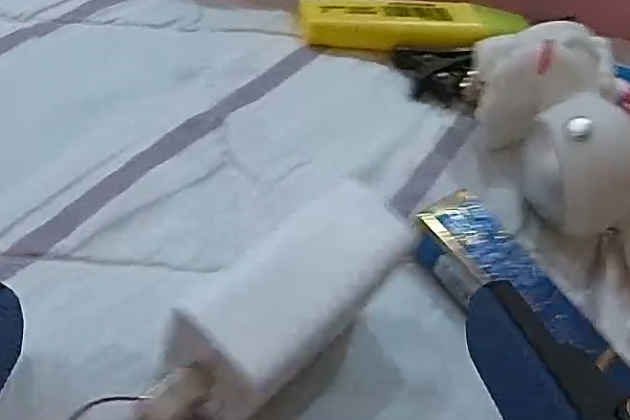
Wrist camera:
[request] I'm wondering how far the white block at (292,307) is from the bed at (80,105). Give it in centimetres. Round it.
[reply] 10
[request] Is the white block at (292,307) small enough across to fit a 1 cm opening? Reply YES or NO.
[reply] NO
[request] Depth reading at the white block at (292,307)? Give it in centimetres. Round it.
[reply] 10
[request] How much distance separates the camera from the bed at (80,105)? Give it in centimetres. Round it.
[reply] 17
